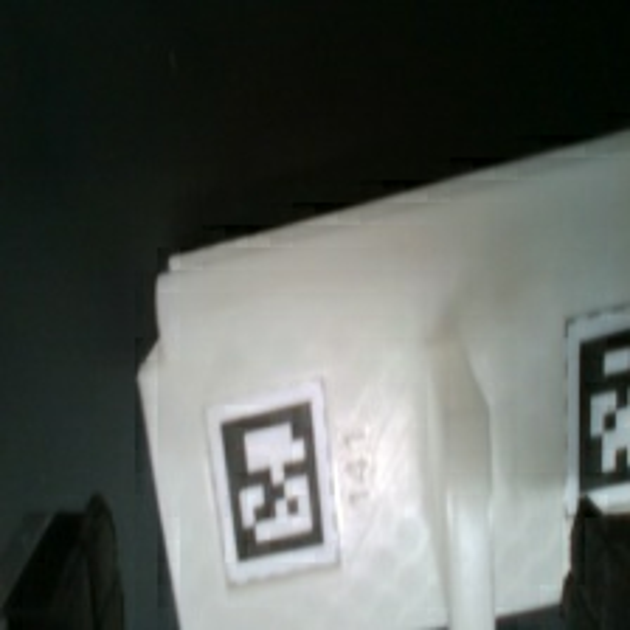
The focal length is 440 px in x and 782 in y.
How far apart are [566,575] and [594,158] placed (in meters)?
0.052

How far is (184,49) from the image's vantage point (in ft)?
0.307

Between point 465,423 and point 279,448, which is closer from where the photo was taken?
point 465,423

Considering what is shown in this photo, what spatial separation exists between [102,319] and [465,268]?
0.082 meters

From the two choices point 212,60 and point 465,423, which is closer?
point 465,423

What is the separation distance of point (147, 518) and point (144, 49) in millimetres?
65

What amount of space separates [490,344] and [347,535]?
0.038 meters

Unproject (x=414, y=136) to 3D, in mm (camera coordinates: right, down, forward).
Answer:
(20, -21, 95)

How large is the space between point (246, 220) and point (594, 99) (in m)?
0.075

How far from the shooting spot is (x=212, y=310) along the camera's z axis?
90 millimetres

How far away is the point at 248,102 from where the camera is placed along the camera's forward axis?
0.095 meters

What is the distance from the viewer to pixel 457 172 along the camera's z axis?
0.314 feet

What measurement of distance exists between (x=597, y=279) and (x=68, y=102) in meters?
0.110

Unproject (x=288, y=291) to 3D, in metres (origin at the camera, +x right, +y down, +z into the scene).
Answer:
(-0.006, -0.002, 0.089)

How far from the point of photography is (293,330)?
0.091m

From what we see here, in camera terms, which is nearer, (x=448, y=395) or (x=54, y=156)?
(x=448, y=395)

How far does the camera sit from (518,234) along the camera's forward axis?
0.281 ft

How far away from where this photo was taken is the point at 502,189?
0.278ft

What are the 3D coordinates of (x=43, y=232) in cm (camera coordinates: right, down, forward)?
(-6.3, -1.0, 10.1)

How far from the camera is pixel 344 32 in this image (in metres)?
0.092

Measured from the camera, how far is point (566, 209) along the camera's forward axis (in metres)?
0.084
